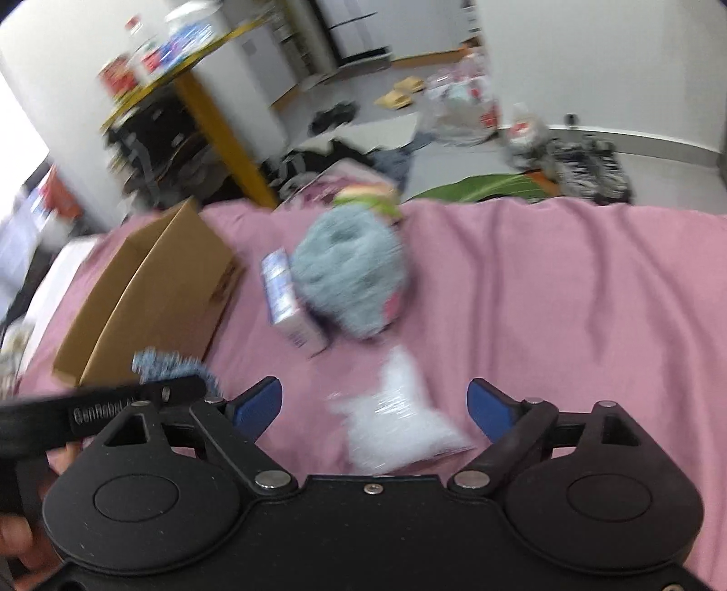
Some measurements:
<question>What depth does the camera see the point at (350,277) at?</question>
<answer>210 mm</answer>
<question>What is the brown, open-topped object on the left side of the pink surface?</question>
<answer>It is a cardboard box.</answer>
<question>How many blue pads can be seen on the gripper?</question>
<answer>There are two blue pads.</answer>
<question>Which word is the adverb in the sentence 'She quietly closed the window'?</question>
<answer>Quietly</answer>
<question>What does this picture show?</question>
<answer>A black gripper faces a pink cloth surface with several small items on it, in a room with shoes and bags on the floor behind.</answer>
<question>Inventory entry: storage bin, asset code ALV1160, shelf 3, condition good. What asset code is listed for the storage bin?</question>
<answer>ALV1160</answer>
<question>Using depth, how far is the surface at (265,314) from the surface at (633,379)?</question>
<answer>285 mm</answer>
<question>Find the distance between the point at (350,277) and the surface at (256,229).</question>
<answer>203 mm</answer>
